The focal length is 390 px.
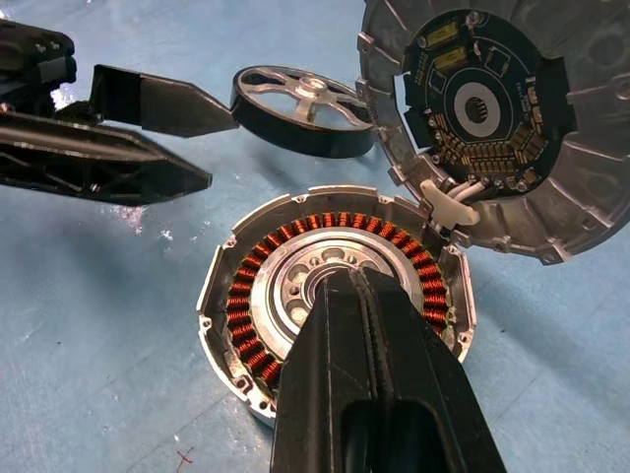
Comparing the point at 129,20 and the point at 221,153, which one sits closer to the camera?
the point at 221,153

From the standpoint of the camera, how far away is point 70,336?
0.173 m

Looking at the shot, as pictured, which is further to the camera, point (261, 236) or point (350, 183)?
point (350, 183)

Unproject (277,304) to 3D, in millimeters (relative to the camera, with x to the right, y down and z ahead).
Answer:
(-12, 24, 140)

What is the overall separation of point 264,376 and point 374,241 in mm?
65

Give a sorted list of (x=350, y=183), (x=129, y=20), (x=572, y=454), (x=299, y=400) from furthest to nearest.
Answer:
1. (x=129, y=20)
2. (x=350, y=183)
3. (x=572, y=454)
4. (x=299, y=400)

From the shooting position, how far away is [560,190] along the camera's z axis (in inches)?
3.83

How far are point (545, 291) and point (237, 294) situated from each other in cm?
12.7

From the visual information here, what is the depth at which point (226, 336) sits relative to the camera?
13.9 centimetres

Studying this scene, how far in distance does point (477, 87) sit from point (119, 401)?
0.169 m

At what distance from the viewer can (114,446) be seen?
0.471ft

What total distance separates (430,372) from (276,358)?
3.04 inches

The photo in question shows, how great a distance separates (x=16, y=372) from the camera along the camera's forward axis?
6.49 inches

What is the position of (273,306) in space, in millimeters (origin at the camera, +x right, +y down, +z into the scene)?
(-14, 25, 141)

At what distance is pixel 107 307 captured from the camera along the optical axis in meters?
0.181

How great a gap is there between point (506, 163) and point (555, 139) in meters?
0.017

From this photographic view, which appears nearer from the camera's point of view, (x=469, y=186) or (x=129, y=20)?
(x=469, y=186)

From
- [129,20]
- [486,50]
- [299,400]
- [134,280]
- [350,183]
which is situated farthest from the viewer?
[129,20]

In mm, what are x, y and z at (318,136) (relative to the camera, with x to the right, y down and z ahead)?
(4, -51, 199)

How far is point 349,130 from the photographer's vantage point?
0.665 ft

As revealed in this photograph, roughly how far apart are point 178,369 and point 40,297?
0.282 ft

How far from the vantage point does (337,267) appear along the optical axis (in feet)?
0.483

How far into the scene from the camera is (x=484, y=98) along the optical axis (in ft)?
0.355
